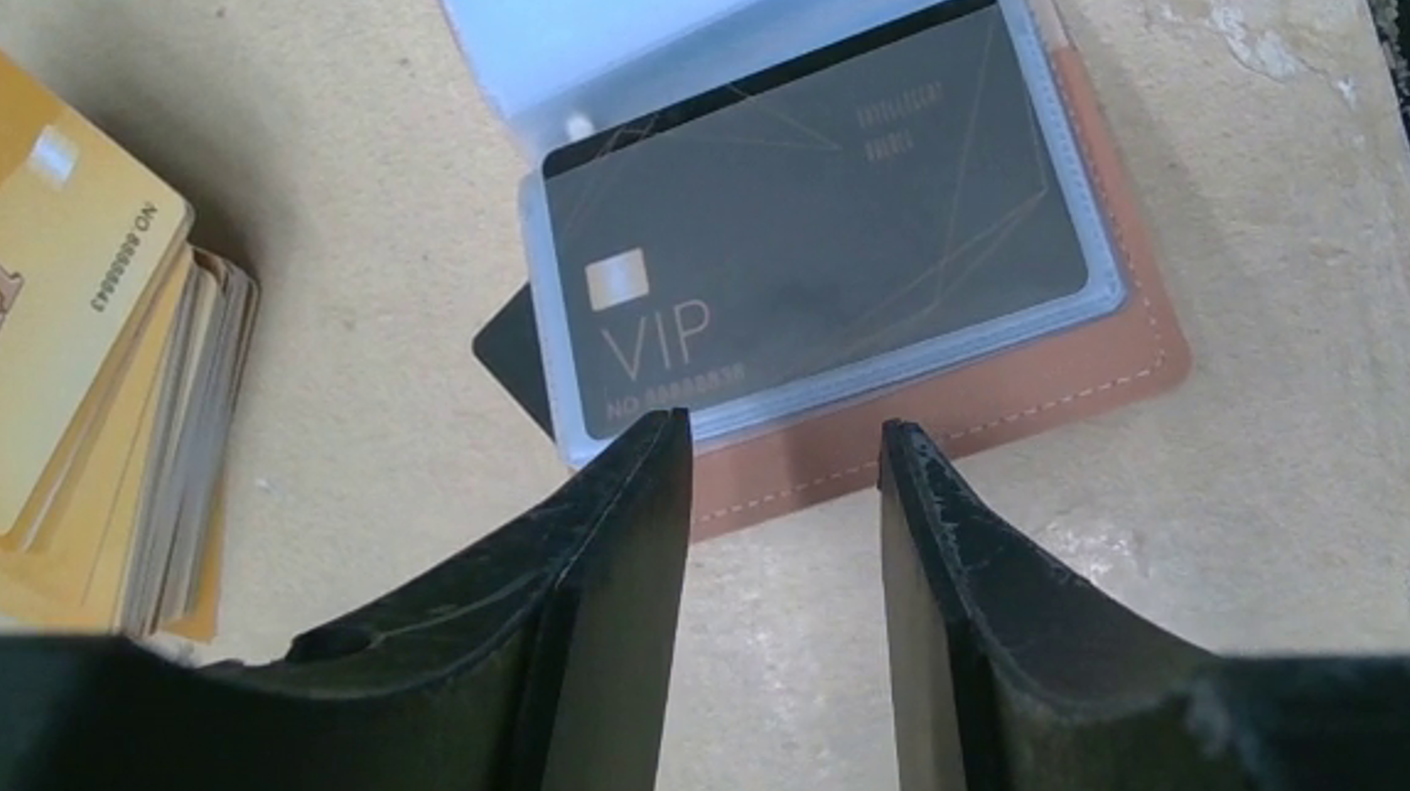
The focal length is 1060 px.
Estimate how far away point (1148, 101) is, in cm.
18.4
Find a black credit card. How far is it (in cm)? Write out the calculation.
Pixel: (811, 219)
Endpoints: (564, 294), (1042, 137)
Span in the image = sqrt((1042 - 564)^2 + (294 - 137)^2) = 503 px
Actual span ≈ 8.4 cm
Depth = focal length * actual span / span in the image = 1060 * 8.4 / 503 = 17.7 cm
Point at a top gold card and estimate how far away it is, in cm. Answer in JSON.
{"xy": [30, 227], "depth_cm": 19.6}
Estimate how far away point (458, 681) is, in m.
0.061
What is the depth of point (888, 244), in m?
0.165
